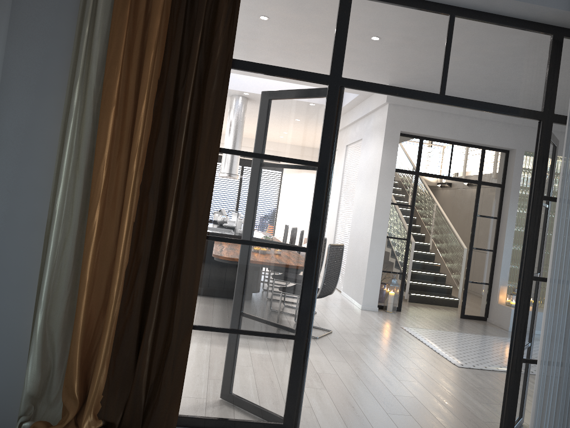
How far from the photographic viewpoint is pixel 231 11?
2.54 metres

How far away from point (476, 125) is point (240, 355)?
5.96 meters

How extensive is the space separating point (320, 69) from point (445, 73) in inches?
30.6

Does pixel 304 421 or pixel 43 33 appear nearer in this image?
pixel 43 33

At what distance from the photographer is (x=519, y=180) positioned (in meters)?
7.59

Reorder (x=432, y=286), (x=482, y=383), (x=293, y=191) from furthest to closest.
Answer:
(x=432, y=286) > (x=482, y=383) > (x=293, y=191)

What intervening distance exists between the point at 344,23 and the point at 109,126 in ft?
4.90

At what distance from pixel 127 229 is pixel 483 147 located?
21.6 feet

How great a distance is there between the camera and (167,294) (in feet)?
8.21

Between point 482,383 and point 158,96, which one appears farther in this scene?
point 482,383

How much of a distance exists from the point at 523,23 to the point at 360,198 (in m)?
5.16

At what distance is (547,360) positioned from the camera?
284 cm

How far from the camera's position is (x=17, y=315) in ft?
8.29

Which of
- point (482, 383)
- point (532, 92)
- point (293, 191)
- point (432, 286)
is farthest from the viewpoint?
point (432, 286)

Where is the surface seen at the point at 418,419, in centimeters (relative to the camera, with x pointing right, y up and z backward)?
(92, -151, -342)

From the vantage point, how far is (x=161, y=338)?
249 cm

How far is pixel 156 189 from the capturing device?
251 centimetres

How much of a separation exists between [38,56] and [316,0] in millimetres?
1579

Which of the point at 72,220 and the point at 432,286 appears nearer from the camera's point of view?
the point at 72,220

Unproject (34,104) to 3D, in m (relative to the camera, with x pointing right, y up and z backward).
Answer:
(-1.29, 0.50, -2.53)

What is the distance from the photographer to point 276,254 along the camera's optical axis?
2919mm

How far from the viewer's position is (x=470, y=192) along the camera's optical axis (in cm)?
1169

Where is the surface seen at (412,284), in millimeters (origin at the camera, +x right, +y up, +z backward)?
(2290, -1500, -8885)
